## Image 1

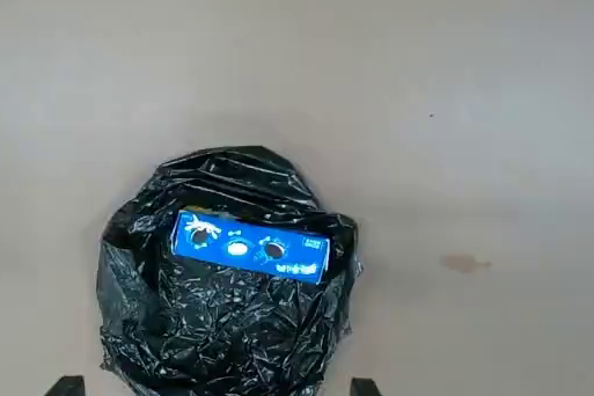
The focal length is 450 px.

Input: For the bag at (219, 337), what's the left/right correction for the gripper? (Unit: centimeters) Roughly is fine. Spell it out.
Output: Left: three centimetres.
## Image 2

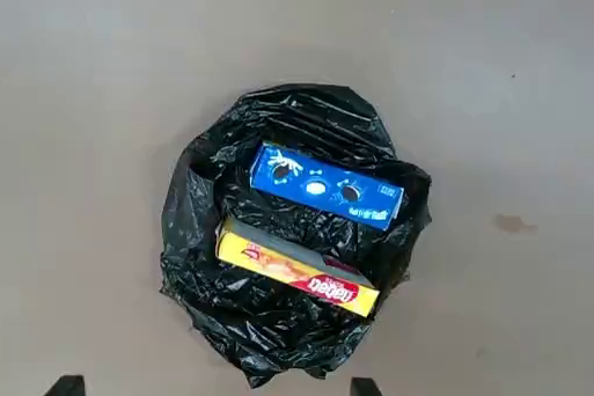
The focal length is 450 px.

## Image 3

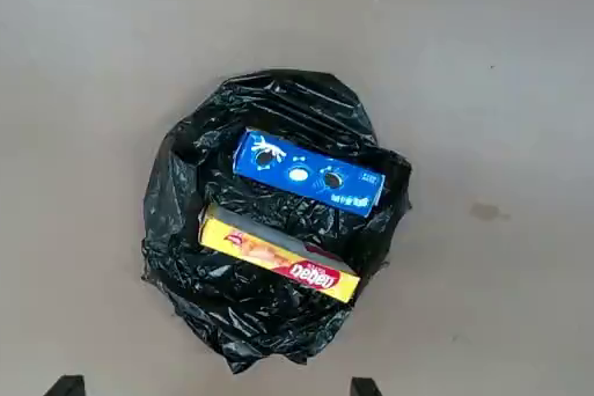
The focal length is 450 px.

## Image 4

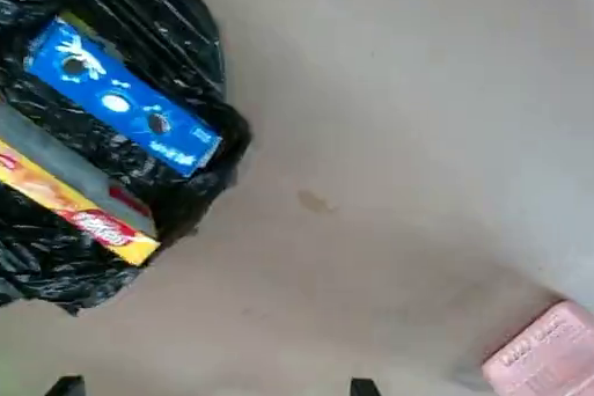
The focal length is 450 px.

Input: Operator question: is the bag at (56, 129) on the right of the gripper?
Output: No.
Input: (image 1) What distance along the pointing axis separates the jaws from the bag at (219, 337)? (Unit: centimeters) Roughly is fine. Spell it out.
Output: Forty-two centimetres.
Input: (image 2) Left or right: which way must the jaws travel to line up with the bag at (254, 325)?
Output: Right.
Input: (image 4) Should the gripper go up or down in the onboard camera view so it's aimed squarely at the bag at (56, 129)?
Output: Up.
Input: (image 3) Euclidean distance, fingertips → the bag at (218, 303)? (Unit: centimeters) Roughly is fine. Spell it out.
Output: Forty-four centimetres.
